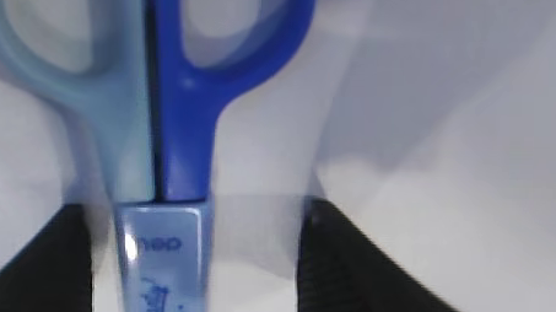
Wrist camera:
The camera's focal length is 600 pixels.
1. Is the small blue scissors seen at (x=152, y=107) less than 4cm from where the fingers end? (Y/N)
Y
